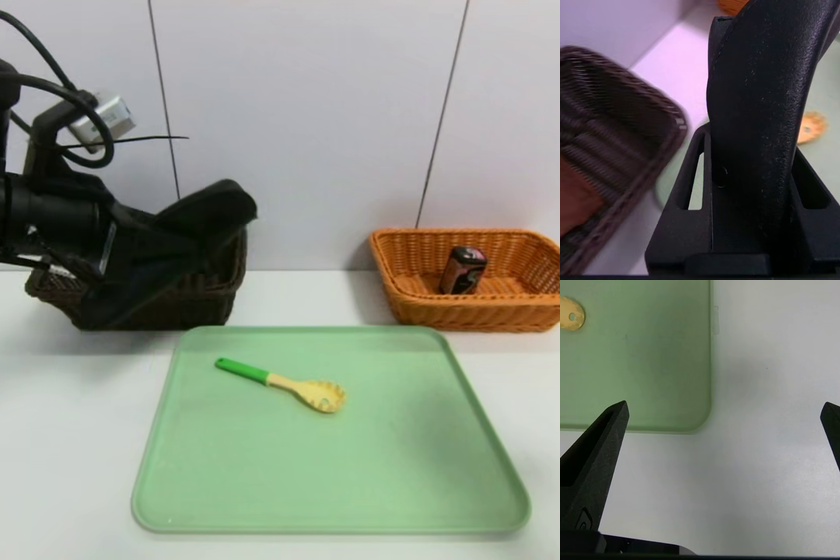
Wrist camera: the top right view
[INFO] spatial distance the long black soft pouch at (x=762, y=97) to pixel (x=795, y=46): 0.7 inches
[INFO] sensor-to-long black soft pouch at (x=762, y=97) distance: 3.1 inches
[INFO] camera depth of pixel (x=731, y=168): 3.5 inches
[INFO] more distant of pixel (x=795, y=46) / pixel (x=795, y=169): pixel (x=795, y=169)
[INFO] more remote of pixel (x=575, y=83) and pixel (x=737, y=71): pixel (x=575, y=83)
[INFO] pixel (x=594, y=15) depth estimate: 12.6 inches
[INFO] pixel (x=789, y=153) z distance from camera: 3.1 inches
